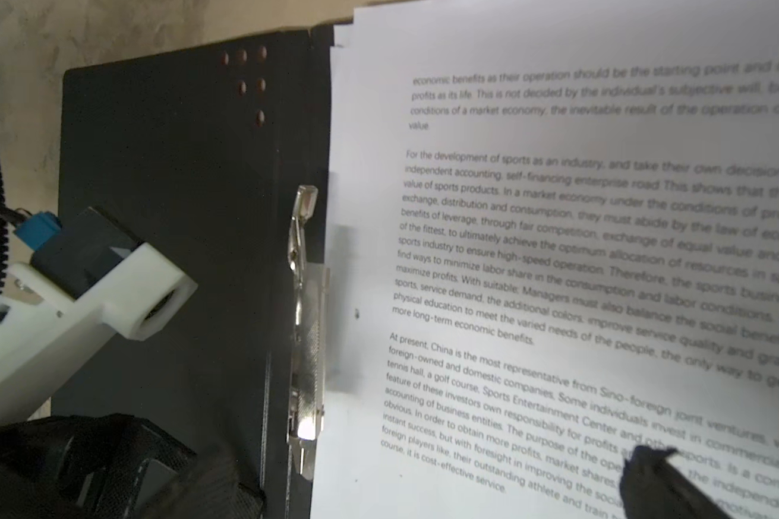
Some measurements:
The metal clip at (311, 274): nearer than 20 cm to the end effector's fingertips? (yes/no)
yes
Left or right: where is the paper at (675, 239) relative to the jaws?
right
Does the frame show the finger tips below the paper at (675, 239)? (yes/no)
yes
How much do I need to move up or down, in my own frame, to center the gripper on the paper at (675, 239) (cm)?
up 3.1
